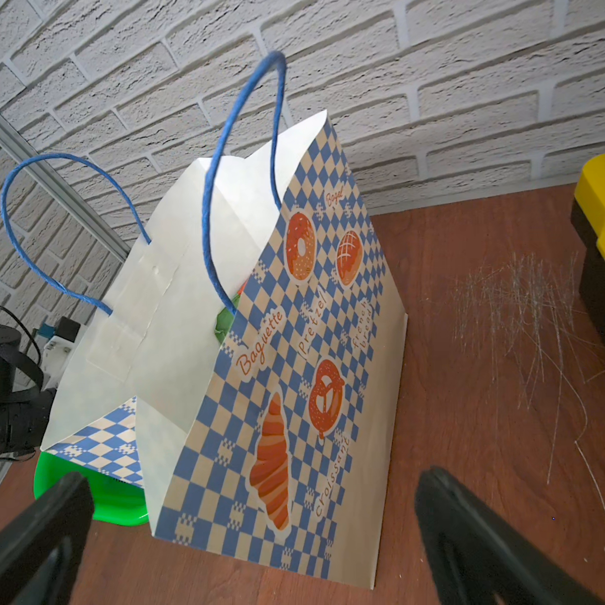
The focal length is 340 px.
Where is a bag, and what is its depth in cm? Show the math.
Pixel: (264, 419)
Endpoints: (199, 548), (304, 120)
Size in pixels = sqrt((304 - 199)^2 + (548 - 120)^2) = 441 px
True size: about 27.4 cm
Depth = focal length * true size / size in pixels = 340 * 27.4 / 441 = 21.1 cm
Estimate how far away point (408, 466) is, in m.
0.35
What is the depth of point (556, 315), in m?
0.36
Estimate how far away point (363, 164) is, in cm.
55.2
